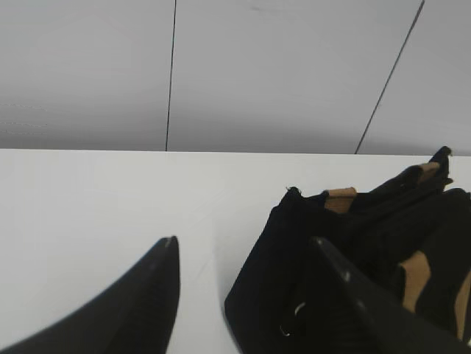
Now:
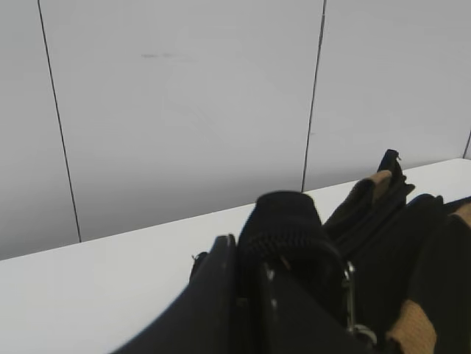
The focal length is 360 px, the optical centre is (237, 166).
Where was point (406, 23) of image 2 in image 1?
out of view
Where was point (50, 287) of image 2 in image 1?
[176, 186]
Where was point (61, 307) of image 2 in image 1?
[183, 203]
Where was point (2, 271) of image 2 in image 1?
[143, 166]
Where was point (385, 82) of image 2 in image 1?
out of view
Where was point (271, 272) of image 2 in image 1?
on the gripper
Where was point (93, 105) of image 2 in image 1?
[228, 53]
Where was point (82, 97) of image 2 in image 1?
[222, 45]
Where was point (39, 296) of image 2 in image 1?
[169, 191]
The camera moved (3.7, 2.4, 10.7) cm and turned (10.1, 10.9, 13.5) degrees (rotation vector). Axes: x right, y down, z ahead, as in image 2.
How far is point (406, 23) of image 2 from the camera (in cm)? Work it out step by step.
In image 1: out of view, so can't triangulate
Depth by eye ≈ 63.6 cm
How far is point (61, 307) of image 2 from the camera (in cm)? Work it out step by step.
In image 1: (183, 203)
Lens distortion: small
Without the rotation = (183, 203) rotated by (-10.1, -10.9, -13.5) degrees = (126, 293)
Disparity in x = 126 - 61 = 65 px
Pixels from centre = 126 - 237 = -111 px
Depth = (focal length · move right - pixels from centre · move ahead) / disparity = (360 · 3.7 - (-111) · 10.7) / 65 = (1332 - (-1187.7)) / 65 = 2519.7 / 65 = 38.8 cm
